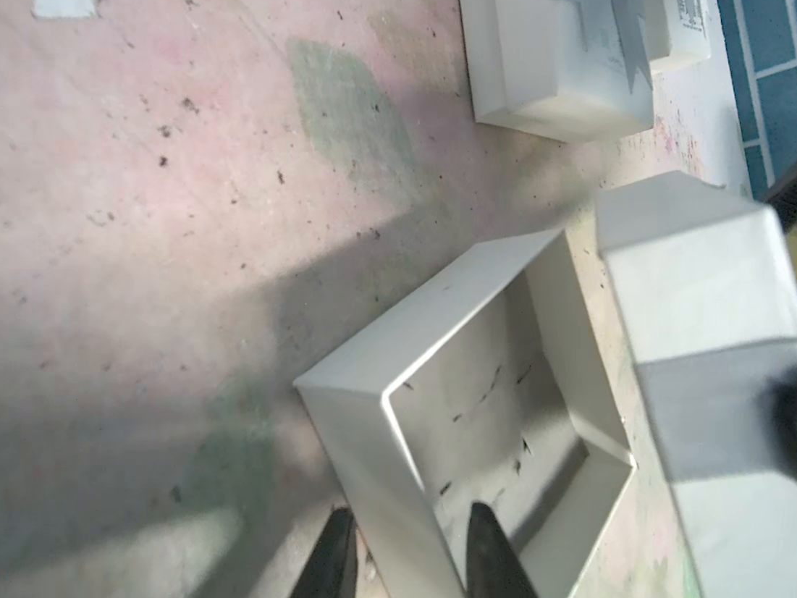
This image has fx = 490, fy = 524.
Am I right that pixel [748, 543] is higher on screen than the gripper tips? No.
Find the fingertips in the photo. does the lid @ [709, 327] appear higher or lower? In the photo, the lid @ [709, 327] appears higher than the fingertips.
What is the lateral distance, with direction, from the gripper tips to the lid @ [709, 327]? About 0.044m right, I think.
